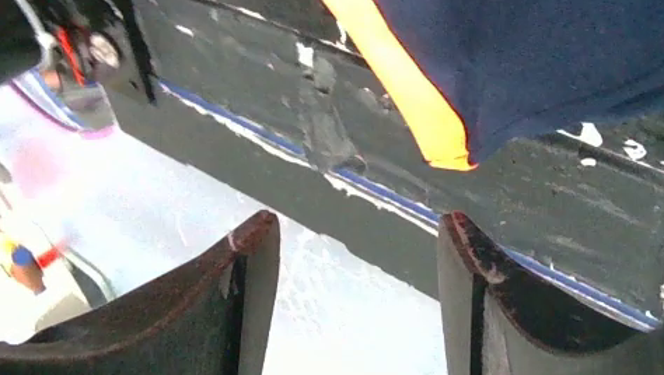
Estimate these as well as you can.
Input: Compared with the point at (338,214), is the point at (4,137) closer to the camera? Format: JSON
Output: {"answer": false}
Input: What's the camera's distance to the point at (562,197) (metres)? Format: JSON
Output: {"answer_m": 0.208}
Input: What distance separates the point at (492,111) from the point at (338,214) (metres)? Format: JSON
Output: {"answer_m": 0.137}
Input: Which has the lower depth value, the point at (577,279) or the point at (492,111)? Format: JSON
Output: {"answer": "point at (492,111)"}
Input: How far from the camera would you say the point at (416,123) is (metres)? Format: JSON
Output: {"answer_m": 0.201}
